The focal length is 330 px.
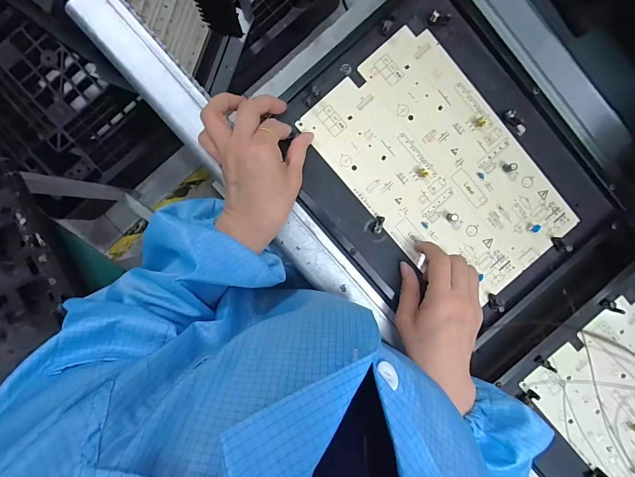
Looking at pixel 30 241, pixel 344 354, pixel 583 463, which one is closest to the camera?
pixel 344 354

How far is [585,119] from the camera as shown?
14.18 inches

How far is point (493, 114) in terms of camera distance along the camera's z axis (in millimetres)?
358

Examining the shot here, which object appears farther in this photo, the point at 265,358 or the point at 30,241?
the point at 30,241

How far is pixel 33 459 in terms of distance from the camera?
0.500 feet

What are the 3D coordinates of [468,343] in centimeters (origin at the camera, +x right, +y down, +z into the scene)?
(14.8, 10.3, 32.4)

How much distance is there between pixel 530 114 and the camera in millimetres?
355

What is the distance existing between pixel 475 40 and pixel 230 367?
0.398 meters

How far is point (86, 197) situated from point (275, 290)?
2.590 ft

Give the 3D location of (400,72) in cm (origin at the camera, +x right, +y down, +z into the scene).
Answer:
(8.9, -17.7, 35.3)

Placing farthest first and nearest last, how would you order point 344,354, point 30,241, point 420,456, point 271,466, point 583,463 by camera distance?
point 30,241, point 583,463, point 344,354, point 420,456, point 271,466

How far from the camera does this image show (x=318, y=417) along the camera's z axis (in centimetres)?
18.6

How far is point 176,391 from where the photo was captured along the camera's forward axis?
19.7 centimetres

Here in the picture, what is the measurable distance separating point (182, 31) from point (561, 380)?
93.1cm

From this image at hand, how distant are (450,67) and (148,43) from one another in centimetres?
31.4

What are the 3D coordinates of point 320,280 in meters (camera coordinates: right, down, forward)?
(0.003, 0.046, 0.361)

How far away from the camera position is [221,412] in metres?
0.202

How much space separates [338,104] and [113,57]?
233 mm

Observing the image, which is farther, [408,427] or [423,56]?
[423,56]

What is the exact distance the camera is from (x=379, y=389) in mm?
218

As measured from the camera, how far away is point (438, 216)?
368mm

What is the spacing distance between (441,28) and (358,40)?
3.52 inches
